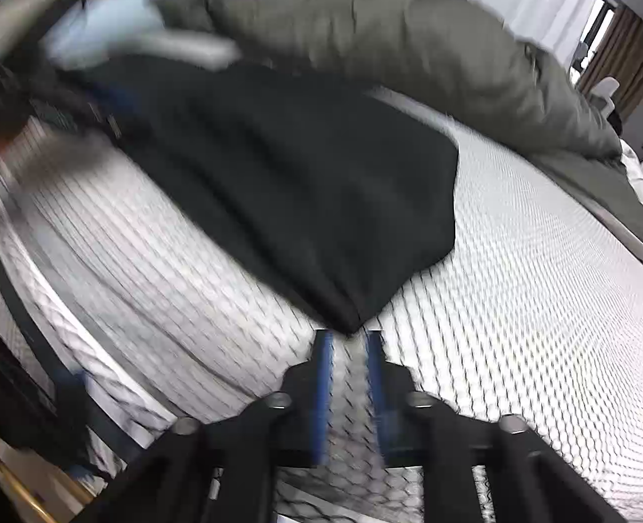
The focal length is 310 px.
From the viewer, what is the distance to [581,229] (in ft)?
1.118

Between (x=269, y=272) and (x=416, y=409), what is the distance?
113 mm

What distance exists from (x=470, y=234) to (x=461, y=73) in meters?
0.365

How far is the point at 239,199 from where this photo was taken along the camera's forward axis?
185mm

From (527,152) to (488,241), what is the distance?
37.7 cm

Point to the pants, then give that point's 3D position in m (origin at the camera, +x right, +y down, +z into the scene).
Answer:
(293, 181), at (-0.019, -0.053, 0.197)

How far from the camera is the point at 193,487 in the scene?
5.2 cm

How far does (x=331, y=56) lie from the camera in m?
0.493

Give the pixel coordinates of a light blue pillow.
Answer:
(118,21)

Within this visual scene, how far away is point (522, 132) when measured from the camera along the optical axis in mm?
436

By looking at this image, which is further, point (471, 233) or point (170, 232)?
point (471, 233)

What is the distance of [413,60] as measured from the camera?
17.22 inches

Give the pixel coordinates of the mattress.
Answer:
(557, 311)

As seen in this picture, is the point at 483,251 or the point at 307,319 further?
the point at 483,251

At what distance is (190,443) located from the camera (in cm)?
6.1

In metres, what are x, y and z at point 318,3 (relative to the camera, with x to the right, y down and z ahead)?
(-0.021, -0.547, 0.479)

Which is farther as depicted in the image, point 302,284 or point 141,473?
point 302,284

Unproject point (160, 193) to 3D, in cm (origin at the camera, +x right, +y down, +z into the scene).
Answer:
(-11.0, -4.6, 18.4)

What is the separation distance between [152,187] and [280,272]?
11.4 cm

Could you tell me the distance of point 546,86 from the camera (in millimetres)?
397
